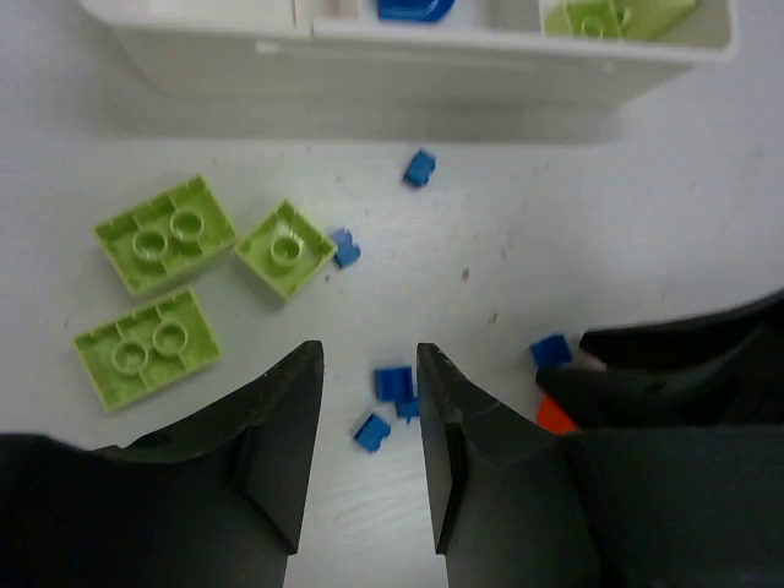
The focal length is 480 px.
To crop away whatever lies beyond the lime-green brick seen at (162,342), on the side opposite the small blue brick seen at (551,352), which edge of the image would you trim, left or right?
Left

If the robot was trying to centre the lime-green brick seen at (162,342), did its aim overshoot to the right?
Yes

Suppose the picture is reflected across a vertical line. Would the two-stud green brick seen at (162,239) then sit to the right or left of the small blue brick seen at (551,352)?
Right

If a gradient fades the image to black at its top edge, which of the two-stud green brick seen at (162,239) or the small blue brick seen at (551,352) would be dimmed more?
The two-stud green brick

Suppose the two-stud green brick seen at (162,239) gets nudged to the right in the picture; would it end up more centred?
Yes

